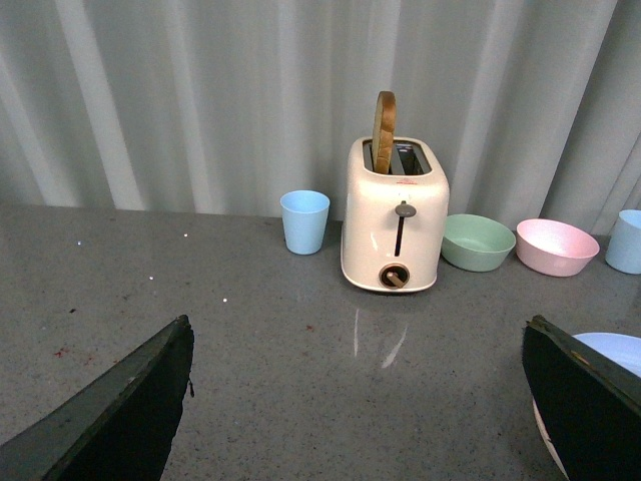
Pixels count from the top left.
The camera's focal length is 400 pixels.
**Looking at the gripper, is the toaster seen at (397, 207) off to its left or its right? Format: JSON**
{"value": "right"}

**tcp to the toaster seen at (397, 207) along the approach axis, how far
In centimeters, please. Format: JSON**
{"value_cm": 35.2}

